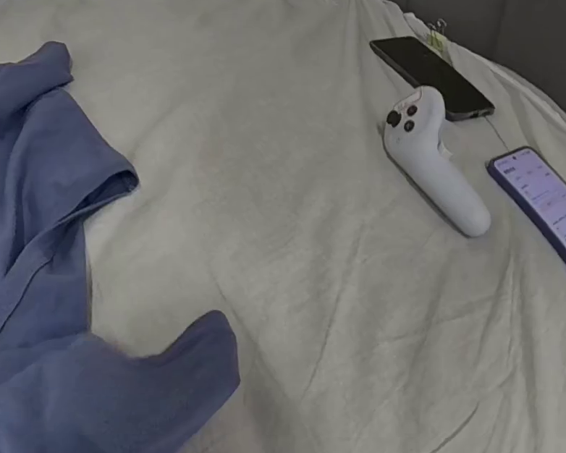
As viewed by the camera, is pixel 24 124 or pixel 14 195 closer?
pixel 14 195

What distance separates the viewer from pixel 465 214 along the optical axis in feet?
0.981

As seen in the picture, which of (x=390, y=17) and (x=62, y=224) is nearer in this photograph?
(x=62, y=224)

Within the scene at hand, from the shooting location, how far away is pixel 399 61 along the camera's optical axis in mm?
460

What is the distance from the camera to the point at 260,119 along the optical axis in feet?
1.165

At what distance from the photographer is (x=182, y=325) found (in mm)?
221

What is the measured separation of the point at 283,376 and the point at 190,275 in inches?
3.27

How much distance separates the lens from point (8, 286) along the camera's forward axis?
0.192m

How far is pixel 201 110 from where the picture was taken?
357 millimetres

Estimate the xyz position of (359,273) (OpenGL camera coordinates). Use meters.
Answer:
(0.049, -0.028, -0.263)

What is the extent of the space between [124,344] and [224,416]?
6.8 centimetres

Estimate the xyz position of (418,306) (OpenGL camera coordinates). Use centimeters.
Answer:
(8.7, -4.6, -25.4)

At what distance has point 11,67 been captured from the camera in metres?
0.346

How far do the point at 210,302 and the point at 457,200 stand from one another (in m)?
0.199

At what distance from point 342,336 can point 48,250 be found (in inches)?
7.15

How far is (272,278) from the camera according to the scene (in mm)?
251

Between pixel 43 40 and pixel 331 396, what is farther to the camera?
pixel 43 40

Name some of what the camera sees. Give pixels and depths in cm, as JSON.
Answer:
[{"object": "white controller", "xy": [433, 166], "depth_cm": 31.5}]
